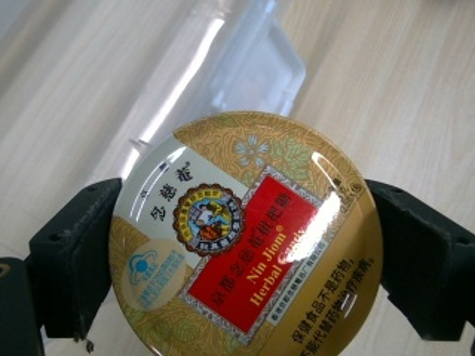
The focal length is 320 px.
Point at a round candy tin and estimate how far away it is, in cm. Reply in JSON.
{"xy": [247, 230], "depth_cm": 7.8}
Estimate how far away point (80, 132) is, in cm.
24.8
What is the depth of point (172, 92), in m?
0.253
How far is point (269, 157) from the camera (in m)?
0.079
